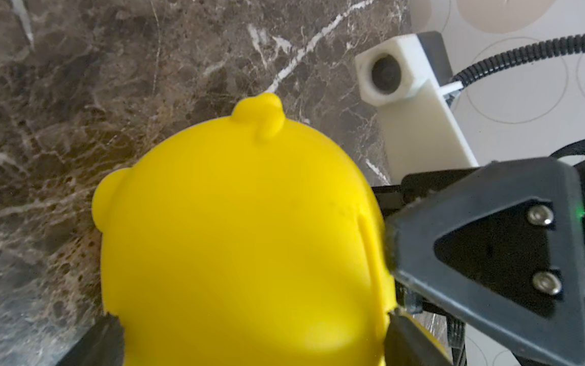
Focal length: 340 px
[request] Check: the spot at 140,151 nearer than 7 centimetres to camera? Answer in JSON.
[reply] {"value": false}
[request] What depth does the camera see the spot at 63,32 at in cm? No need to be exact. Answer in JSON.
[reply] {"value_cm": 12}
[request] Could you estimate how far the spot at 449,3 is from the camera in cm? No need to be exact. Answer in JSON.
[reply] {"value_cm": 46}
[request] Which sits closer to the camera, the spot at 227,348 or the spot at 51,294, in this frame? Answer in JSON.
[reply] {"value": "spot at 227,348"}
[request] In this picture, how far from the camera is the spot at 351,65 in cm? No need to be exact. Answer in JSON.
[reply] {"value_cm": 31}
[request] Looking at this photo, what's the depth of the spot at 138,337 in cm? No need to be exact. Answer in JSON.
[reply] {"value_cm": 9}
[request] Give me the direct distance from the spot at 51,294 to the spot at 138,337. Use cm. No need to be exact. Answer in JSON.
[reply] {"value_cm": 6}
